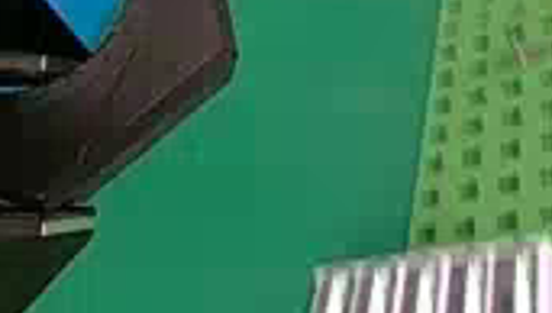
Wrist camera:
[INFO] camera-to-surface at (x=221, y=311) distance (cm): 54.7
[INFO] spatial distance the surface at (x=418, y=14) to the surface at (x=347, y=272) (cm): 47.4
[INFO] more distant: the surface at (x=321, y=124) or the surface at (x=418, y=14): surface at (x=418, y=14)
